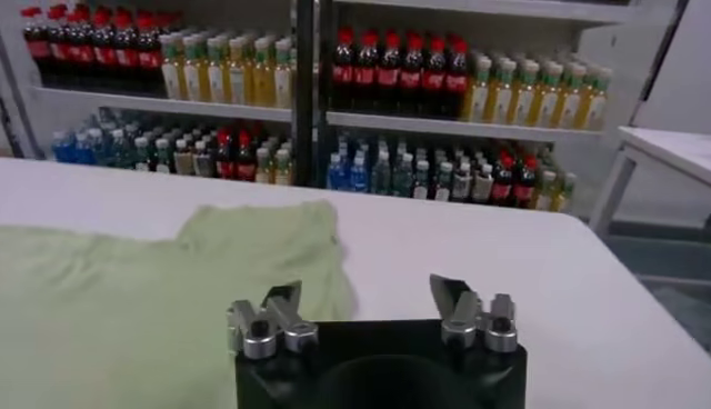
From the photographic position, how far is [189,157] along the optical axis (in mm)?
1283

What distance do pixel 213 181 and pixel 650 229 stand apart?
2.308 meters

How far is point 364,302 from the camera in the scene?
326 mm

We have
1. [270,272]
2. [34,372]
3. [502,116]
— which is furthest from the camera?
[502,116]

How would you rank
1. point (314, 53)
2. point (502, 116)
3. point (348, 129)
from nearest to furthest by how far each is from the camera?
point (314, 53), point (502, 116), point (348, 129)

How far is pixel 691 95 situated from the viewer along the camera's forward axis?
5.329 feet

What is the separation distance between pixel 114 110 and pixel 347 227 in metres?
1.537

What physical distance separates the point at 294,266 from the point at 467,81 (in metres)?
1.023

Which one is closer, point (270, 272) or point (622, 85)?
point (270, 272)

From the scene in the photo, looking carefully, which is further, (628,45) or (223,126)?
(223,126)

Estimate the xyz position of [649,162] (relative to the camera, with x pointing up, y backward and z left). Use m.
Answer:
(0.116, -0.922, -0.732)

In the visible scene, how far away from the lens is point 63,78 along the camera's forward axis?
4.015ft

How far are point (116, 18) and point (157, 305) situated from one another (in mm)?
1250

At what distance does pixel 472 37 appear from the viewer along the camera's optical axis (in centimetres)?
137.2

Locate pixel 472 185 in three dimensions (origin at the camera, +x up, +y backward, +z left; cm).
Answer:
(8.3, -128.9, -39.6)

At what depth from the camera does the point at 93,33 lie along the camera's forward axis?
3.778 feet

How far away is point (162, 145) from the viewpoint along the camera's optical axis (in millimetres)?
1288

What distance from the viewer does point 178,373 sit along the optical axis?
25.2 cm

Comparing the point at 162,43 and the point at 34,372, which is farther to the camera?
the point at 162,43

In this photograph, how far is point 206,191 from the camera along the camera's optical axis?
49.1 centimetres

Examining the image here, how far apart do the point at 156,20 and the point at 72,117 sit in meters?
0.599

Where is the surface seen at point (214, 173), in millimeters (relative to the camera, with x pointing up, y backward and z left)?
(126, -1327, 522)

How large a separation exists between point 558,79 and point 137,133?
1453mm
